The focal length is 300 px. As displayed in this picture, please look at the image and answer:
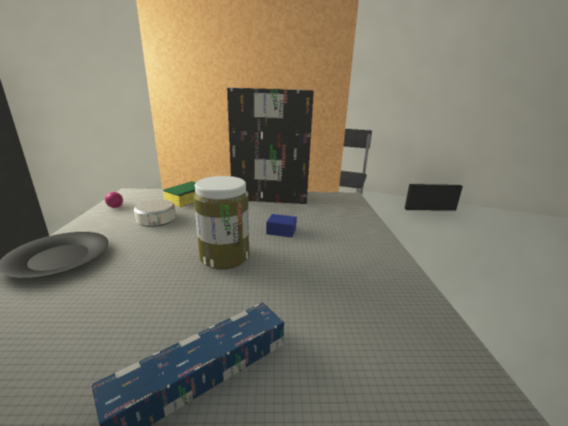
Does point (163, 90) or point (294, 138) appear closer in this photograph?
point (294, 138)

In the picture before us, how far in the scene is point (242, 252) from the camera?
1.641 ft

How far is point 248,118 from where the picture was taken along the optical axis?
71.7 cm

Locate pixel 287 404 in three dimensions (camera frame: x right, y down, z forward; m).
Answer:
(0.004, 0.187, 0.289)

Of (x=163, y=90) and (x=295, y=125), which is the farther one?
(x=163, y=90)

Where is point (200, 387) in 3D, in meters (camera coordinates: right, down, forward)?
(-0.082, 0.171, 0.290)

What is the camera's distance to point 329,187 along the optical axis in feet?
4.054

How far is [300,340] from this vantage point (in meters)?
0.363

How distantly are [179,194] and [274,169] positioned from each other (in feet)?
0.806

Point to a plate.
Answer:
[53,254]

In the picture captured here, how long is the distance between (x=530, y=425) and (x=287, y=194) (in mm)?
607

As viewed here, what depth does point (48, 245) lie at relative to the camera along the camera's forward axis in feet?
1.772

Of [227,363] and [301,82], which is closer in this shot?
[227,363]

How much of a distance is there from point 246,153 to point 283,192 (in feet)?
0.457

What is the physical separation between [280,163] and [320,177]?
1.612 ft

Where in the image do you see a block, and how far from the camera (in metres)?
[281, 225], 0.605 metres

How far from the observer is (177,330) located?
371 mm

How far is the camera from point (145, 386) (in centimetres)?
26.3

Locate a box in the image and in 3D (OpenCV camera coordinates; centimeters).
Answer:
(186,369), at (-9.2, 14.8, 28.0)

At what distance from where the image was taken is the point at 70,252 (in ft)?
1.729
